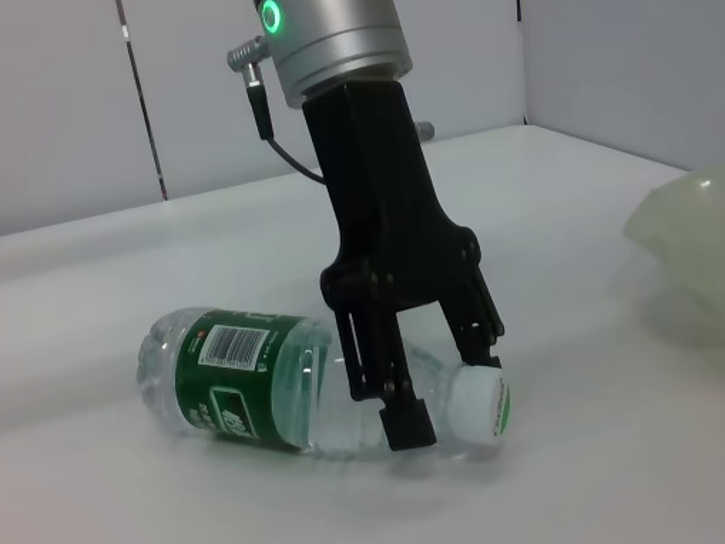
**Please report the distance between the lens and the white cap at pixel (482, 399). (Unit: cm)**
About 35.6 cm.

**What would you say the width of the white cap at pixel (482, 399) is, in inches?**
About 1.0 in.

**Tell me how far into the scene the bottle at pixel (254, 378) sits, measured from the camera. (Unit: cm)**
About 38.7 cm.

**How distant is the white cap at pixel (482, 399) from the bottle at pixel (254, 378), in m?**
About 0.103 m.

